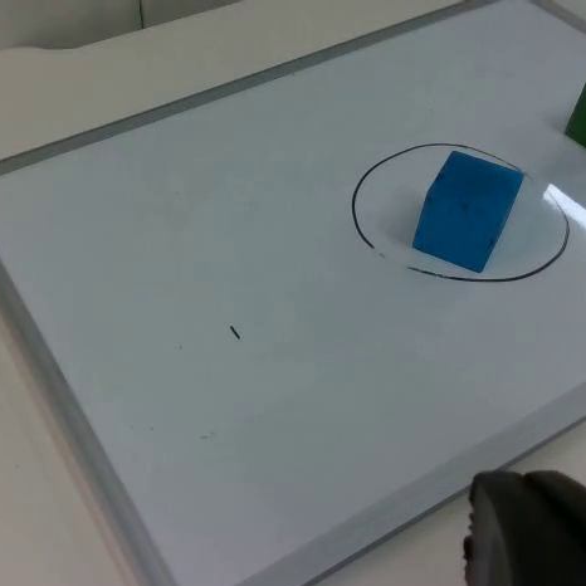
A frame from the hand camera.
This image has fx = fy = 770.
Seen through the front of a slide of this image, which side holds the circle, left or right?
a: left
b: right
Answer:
b: right
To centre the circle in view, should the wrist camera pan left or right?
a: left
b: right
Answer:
b: right
